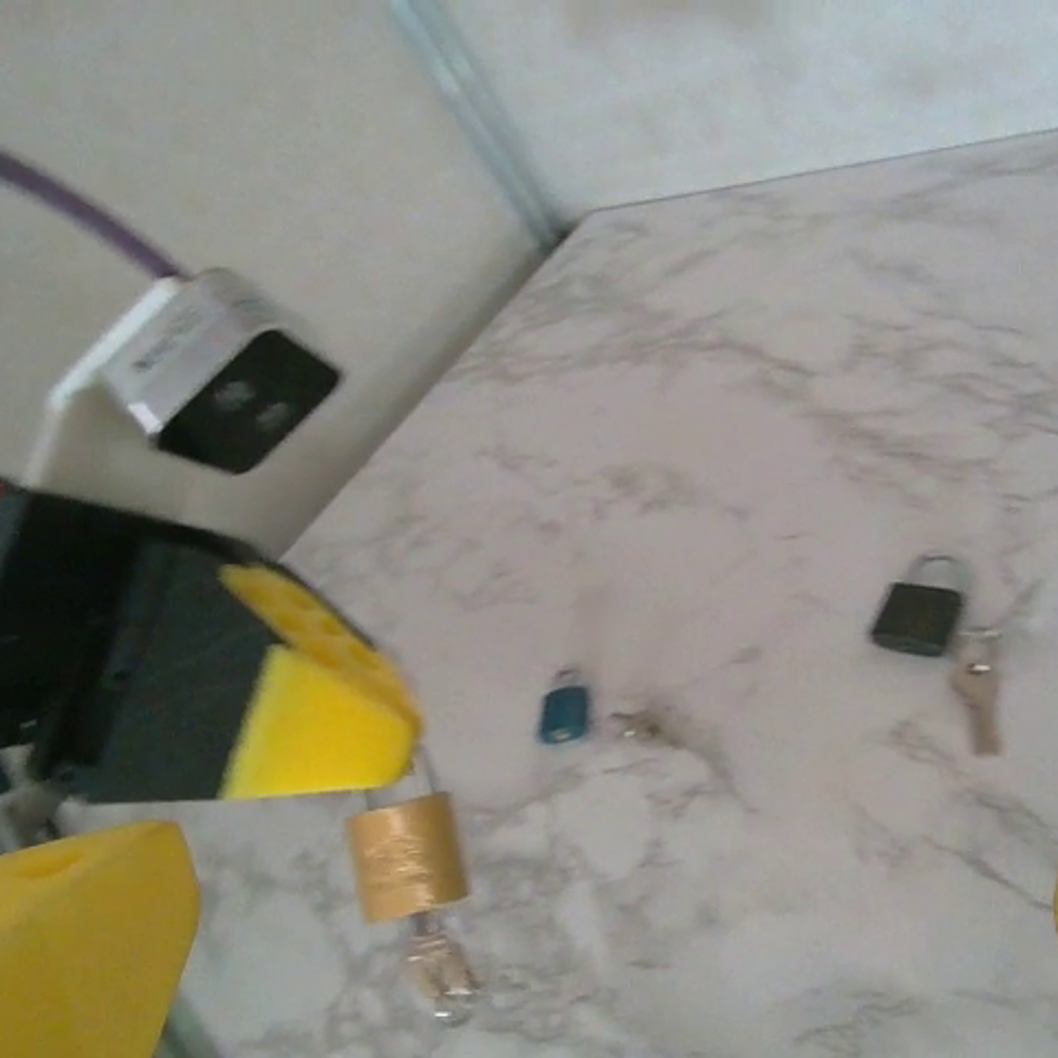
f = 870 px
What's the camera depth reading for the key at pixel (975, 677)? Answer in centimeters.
33.8 cm
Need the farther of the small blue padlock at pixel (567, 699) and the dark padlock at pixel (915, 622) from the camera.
the small blue padlock
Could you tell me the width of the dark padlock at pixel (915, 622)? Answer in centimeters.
3.1 cm
